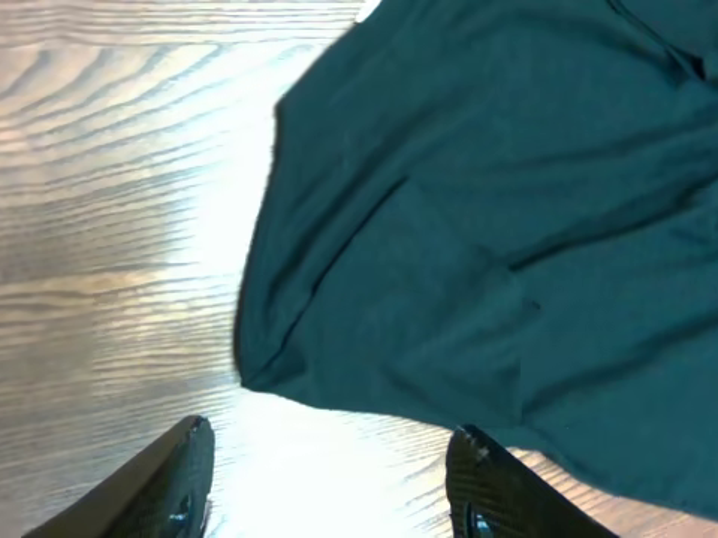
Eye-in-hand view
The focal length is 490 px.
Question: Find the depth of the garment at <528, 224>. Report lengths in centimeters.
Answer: 36.0 centimeters.

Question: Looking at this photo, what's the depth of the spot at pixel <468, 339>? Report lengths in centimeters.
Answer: 34.8 centimeters.

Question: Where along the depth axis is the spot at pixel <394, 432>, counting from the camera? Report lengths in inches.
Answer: 13.1 inches.

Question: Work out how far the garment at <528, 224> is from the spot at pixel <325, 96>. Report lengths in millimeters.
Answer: 173 millimeters.

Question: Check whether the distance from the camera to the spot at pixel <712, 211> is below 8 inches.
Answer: No.

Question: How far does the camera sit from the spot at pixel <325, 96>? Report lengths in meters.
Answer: 0.303 meters.

